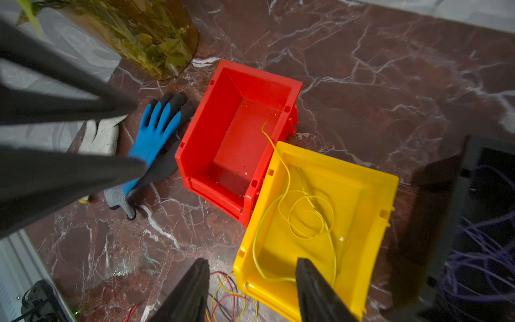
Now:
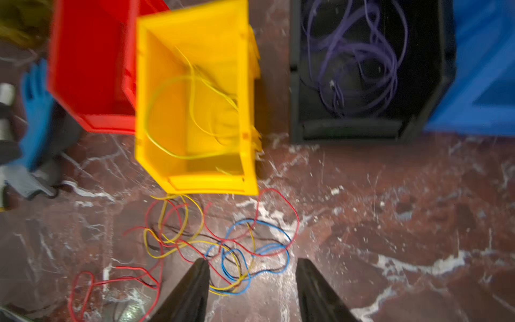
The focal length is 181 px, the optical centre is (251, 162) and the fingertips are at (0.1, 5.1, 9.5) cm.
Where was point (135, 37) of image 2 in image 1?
[271, 157]
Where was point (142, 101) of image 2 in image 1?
[257, 218]
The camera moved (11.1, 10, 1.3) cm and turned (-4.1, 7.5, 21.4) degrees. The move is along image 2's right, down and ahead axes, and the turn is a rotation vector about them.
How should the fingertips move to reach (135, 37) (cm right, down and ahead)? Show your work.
Same point in image 1: (271, 157)
Lens distortion: small
With the camera's turn undone = (271, 157) rotated by (4.1, -7.5, -21.4) degrees = (242, 142)
Disparity in x = 242 - 135 = 107 px
Pixels from centre = 242 - 251 = -9 px
Depth = (focal length * move right - pixels from centre * move ahead) / disparity = (181 * 11.1 - (-9) * 1.3) / 107 = (2009.1 - (-11.7)) / 107 = 2020.8 / 107 = 18.9 cm
Right of the camera ~ -12.1 cm
Down from the camera ~ -12.2 cm
From the fingertips = (right, down, depth) - fingertips = (-12.1, -12.2, 18.9) - (0.1, 5.1, 9.5) = (-12.2, -17.3, 9.4) cm
If I closed now, would that point be between the fingertips? no
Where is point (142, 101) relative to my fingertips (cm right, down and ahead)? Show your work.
Same point in image 1: (257, 218)
Lens distortion: small
With the camera's turn undone = (257, 218) rotated by (4.1, -7.5, -21.4) degrees = (251, 203)
Disparity in x = 251 - 142 = 109 px
Pixels from centre = 251 - 251 = 0 px
Depth = (focal length * move right - pixels from centre * move ahead) / disparity = (181 * 11.1 - 0 * 1.3) / 109 = (2009.1 - 0) / 109 = 2009.1 / 109 = 18.4 cm
Right of the camera ~ -11.1 cm
Down from the camera ~ -5.7 cm
From the fingertips = (right, down, depth) - fingertips = (-11.1, -5.7, 18.4) - (0.1, 5.1, 9.5) = (-11.2, -10.8, 8.9) cm
If I closed now, would that point be between the fingertips? no
